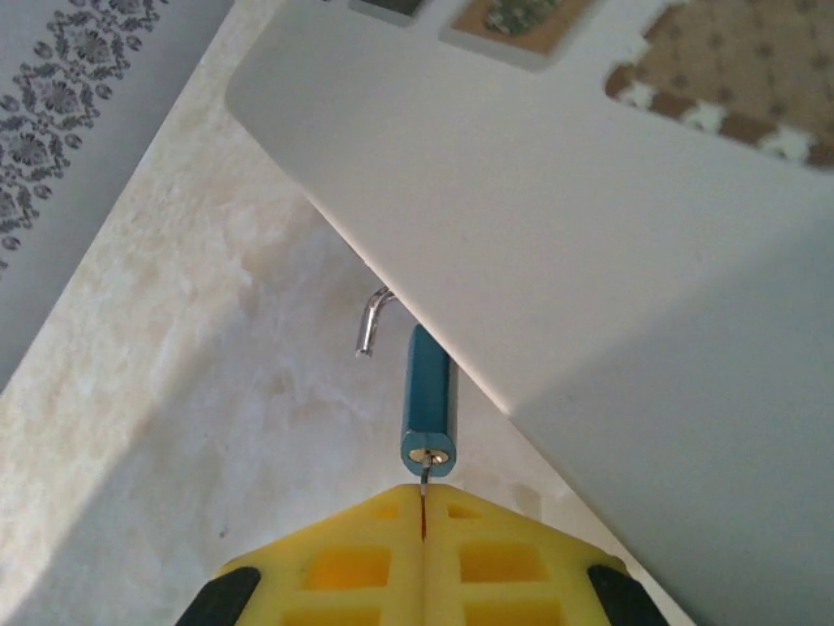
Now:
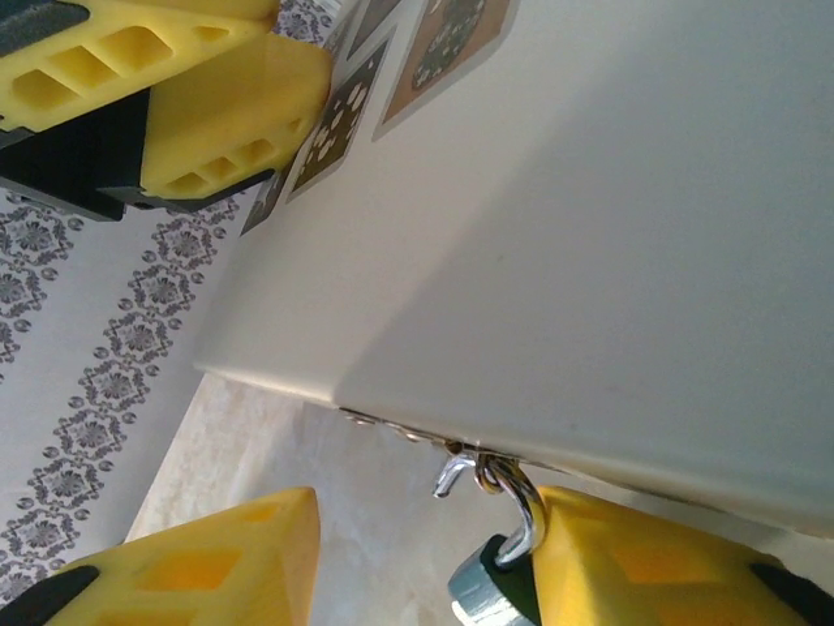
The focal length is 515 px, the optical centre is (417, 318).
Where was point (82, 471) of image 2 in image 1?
out of view
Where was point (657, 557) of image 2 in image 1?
on the gripper
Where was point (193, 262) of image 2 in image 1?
[69, 122]
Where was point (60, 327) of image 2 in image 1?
out of view
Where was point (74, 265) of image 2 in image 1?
out of view
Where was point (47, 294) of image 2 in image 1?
out of view
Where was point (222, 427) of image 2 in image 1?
[126, 307]
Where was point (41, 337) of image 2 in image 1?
out of view
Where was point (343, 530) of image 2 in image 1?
[322, 394]
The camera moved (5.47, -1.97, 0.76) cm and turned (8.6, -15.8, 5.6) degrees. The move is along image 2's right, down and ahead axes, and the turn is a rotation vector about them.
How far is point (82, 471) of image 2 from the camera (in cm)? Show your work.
Same point in image 1: out of view, so can't triangulate
Depth by eye ≈ 57.0 cm
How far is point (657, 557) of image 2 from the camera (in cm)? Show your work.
Same point in image 1: it moves with the camera, so can't triangulate
Depth by eye ≈ 6.9 cm
